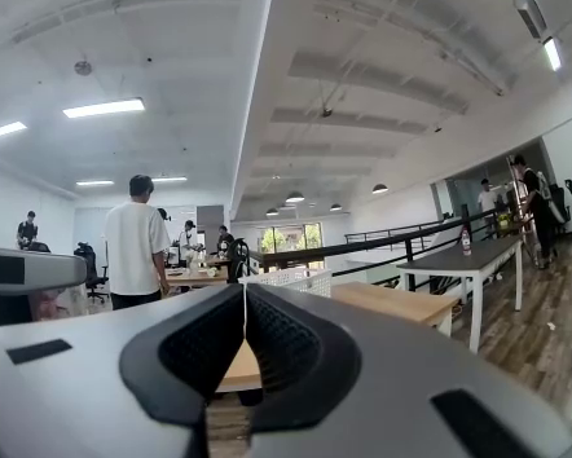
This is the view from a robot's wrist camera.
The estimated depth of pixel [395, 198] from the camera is 6.94 m.
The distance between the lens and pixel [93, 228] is 4.44 m.
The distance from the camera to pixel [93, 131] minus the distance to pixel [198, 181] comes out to -3.00 m.
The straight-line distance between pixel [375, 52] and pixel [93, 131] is 5.94 m.
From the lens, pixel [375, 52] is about 2.30 m away.
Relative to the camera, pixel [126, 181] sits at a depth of 4.80 m.
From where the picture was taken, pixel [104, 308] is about 2.54 m away.
